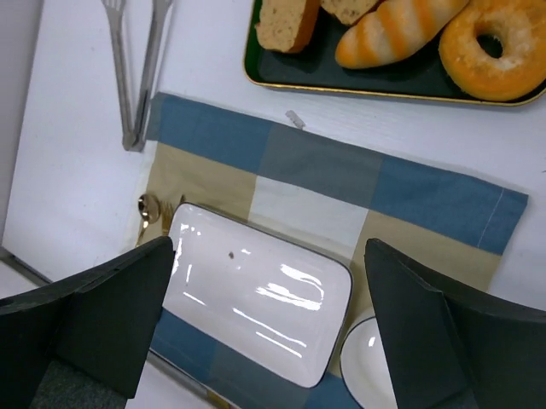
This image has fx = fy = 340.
How far off is the spot at (184, 314) from whoever took this picture (m)? Round it. The z-distance from the camera to the spot at (184, 314) is 0.44 meters.
From this vantage point, how far off is the tray located at (317, 64) (m)? Round it. The tray located at (317, 64) appears at a camera distance of 0.39 meters.
Taking the spot at (78, 325) as the closer one, how much farther is the roll located at (401, 35) (m)? Round it. Relative to the camera, the roll located at (401, 35) is deeper than the spot at (78, 325) by 0.23 meters.
distance camera the spot at (152, 27)
Give it in m. Round it. As far as I can tell, the spot at (152, 27) is 0.50 meters from the camera.
what depth is the spot at (26, 327) at
Give it in m. Round it. The z-distance from the camera to the spot at (26, 327) is 0.07 meters.
Give an estimate of the distance between the tray located at (317, 64) and the roll located at (401, 35). Give it in m. Round it. The actual distance between the tray located at (317, 64) and the roll located at (401, 35) is close to 0.11 meters.
I'm checking: the spot at (133, 25) further than 0.3 meters from the camera? yes
What's farther from the viewpoint: the spot at (505, 218) or the spot at (95, 251)? Seen from the camera, of the spot at (505, 218) and the spot at (95, 251) the further one is the spot at (95, 251).
